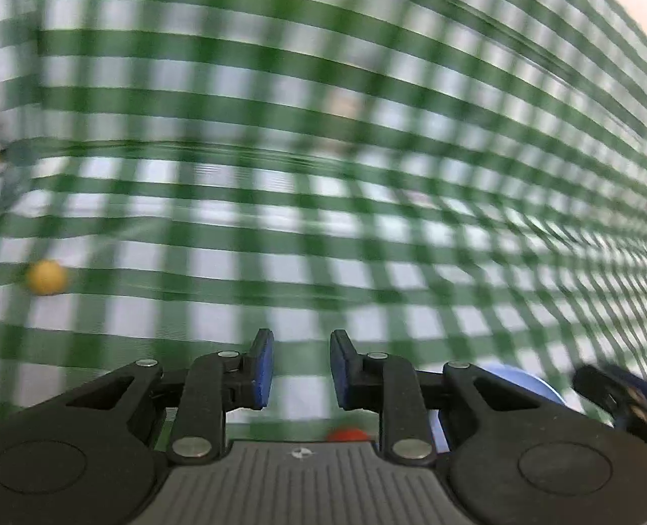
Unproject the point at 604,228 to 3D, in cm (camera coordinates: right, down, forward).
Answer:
(59.9, -6.3, 62.5)

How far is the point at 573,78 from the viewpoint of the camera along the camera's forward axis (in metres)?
0.411

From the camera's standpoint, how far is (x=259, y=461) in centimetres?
5.8

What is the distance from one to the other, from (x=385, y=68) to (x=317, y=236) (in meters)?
0.196

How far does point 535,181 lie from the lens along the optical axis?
0.512 meters

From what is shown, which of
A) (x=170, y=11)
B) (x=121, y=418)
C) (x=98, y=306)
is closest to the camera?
(x=121, y=418)

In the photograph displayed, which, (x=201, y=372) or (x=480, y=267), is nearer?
(x=201, y=372)

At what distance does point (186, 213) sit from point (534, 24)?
0.479 meters

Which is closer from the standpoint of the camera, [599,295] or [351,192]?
[351,192]

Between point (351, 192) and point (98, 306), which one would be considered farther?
point (351, 192)

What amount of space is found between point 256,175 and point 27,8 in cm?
29.4

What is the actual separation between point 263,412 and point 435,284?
213 millimetres

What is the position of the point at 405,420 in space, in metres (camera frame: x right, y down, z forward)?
(0.017, 0.033, 0.071)

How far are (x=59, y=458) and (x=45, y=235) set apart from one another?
273 millimetres

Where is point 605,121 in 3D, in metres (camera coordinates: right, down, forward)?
(0.484, -0.231, 0.466)

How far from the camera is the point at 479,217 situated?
457 mm

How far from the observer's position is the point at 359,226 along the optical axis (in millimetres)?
373

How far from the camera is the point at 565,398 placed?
0.320 m

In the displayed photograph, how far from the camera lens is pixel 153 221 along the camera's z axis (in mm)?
292

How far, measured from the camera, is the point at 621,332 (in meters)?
0.430

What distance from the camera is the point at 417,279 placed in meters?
0.360

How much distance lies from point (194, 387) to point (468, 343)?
0.295 meters

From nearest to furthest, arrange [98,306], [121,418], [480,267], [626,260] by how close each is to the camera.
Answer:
[121,418], [98,306], [480,267], [626,260]
